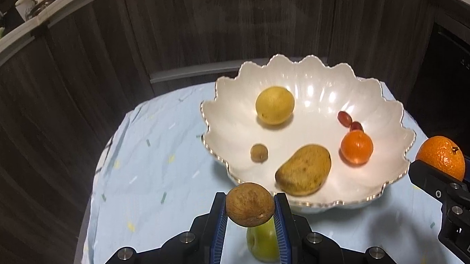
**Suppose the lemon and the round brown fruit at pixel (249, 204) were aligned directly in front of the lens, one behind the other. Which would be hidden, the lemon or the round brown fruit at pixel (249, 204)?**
the lemon

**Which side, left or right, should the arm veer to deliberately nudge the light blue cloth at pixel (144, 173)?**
left

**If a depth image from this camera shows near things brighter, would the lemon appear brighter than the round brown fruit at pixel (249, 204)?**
no

